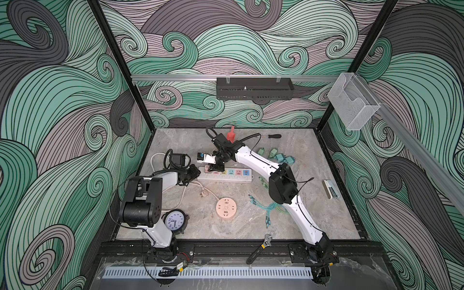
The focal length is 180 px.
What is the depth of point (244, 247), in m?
0.78
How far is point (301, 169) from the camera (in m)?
1.02
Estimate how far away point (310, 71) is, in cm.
95.7
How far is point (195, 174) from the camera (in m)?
0.88
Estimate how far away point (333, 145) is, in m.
1.12
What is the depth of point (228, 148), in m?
0.73
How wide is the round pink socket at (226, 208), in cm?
10.4
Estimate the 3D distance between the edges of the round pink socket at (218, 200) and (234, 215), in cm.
10.4
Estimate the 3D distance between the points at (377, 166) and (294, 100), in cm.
55.1
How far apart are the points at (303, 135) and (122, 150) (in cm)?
111.7
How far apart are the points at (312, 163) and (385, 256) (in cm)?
50.6
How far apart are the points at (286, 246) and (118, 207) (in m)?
0.84
